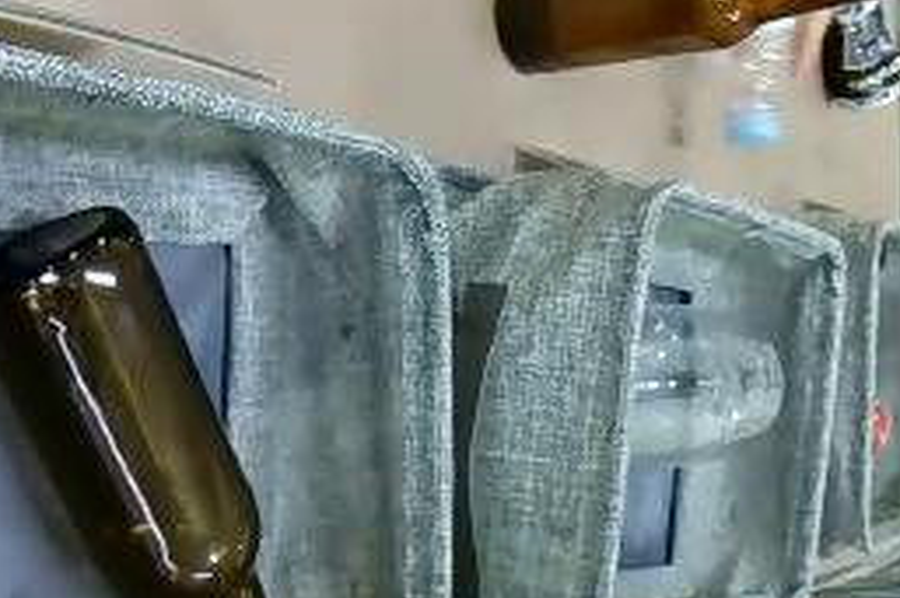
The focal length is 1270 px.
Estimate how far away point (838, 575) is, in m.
0.799
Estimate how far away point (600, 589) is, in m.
0.478
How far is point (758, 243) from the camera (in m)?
0.641
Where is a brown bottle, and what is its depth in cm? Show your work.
Position in the image: (141, 470)
Edge pixels: (77, 528), (237, 457)
Span in pixels = sqrt((237 - 77)^2 + (528 - 457)^2) = 175 px
True span: about 5.5 cm
Depth = focal length * true span / span in pixels = 1270 * 5.5 / 175 = 39.9 cm
